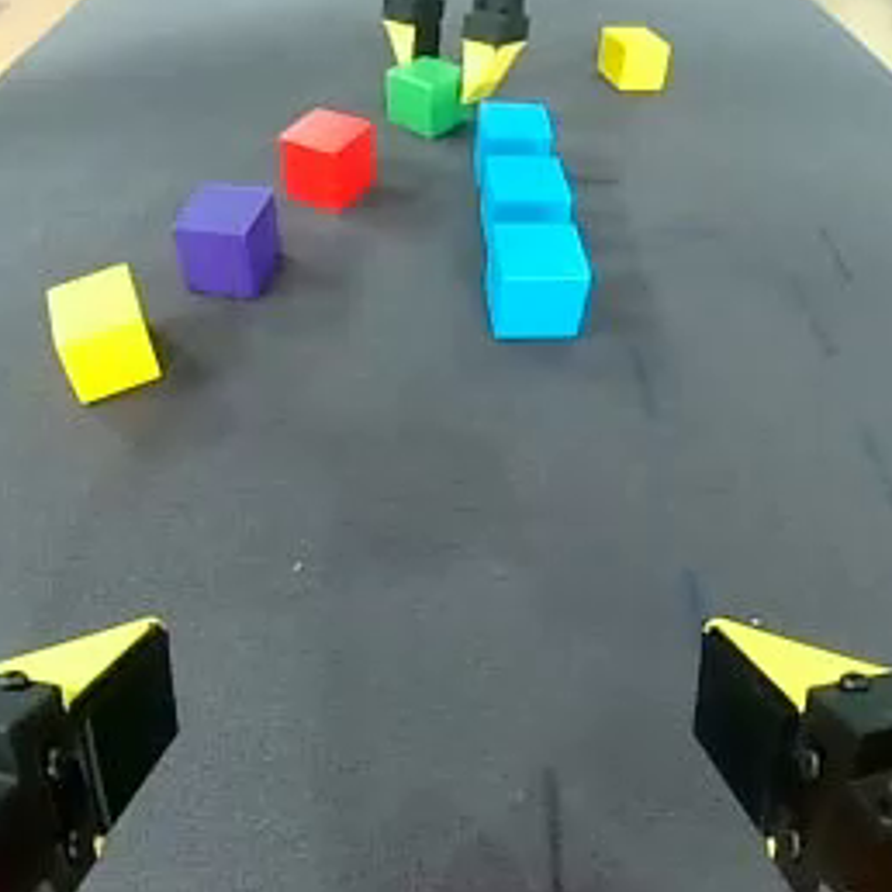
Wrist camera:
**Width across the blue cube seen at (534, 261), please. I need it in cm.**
3.3

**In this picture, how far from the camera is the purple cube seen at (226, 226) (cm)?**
24.4

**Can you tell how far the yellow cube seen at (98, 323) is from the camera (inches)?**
8.3

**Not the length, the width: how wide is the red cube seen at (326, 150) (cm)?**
4.0

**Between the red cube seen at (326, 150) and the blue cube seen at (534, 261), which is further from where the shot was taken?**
red cube

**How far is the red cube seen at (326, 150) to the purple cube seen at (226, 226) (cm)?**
6.1

